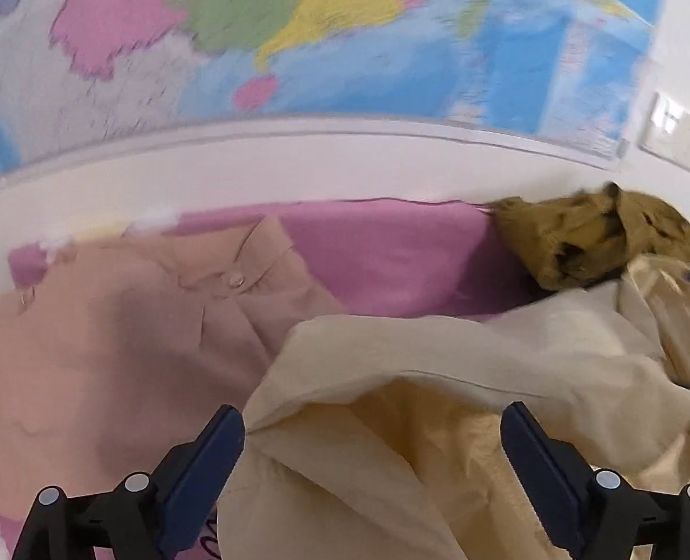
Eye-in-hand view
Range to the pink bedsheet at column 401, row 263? The camera is 337 millimetres from the pink bedsheet at column 401, row 263.
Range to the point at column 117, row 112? The camera is 216 millimetres from the point at column 117, row 112.
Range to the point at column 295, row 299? The camera is 255 millimetres from the point at column 295, row 299.
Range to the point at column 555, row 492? The camera is 62 millimetres from the point at column 555, row 492.
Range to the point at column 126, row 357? The camera is 208 millimetres from the point at column 126, row 357.
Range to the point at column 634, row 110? The camera is 256 millimetres from the point at column 634, row 110.
